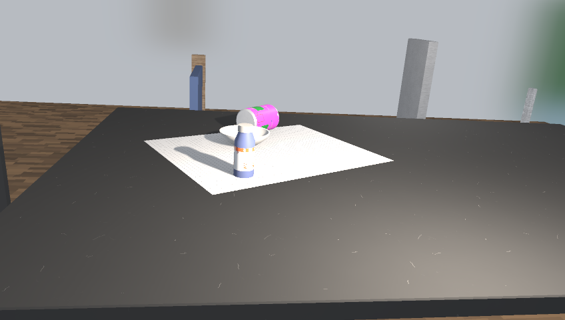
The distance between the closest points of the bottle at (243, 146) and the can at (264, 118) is 27.4 cm.
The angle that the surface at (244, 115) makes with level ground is 90°.
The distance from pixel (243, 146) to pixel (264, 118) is 34.7 cm.
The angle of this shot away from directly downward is 72°.
